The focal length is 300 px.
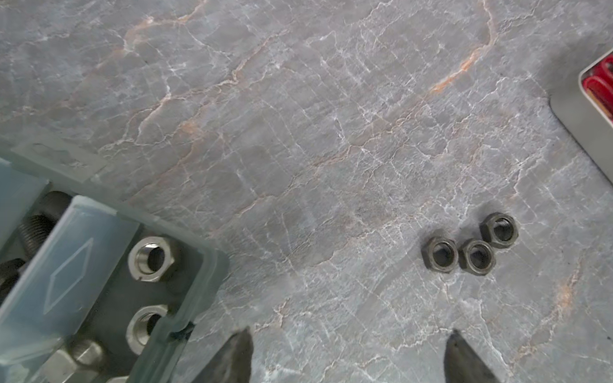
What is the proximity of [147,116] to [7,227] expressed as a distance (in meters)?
0.096

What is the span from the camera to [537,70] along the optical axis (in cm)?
22.6

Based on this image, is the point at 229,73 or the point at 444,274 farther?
the point at 229,73

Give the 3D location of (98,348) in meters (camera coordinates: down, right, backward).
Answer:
(0.080, -0.112, -0.187)

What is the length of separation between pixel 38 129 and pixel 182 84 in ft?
0.314

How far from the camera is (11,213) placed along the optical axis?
0.660 feet

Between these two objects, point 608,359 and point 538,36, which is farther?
point 538,36

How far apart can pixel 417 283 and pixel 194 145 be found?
0.584ft

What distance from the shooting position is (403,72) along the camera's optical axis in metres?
0.230

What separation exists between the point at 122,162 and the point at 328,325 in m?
0.171

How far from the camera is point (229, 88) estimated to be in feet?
0.762

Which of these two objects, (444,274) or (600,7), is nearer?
(444,274)

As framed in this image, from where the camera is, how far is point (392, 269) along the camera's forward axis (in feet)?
0.646

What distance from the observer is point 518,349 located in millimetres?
182

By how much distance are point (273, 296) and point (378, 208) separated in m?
0.088

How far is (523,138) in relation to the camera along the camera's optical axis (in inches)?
8.38

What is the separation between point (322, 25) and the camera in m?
0.243

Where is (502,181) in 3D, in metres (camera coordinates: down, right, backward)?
(-0.007, 0.149, -0.206)

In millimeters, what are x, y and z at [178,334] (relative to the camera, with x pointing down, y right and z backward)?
(64, -60, -157)

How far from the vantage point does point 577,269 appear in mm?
190

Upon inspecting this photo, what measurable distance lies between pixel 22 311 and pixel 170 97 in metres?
0.141
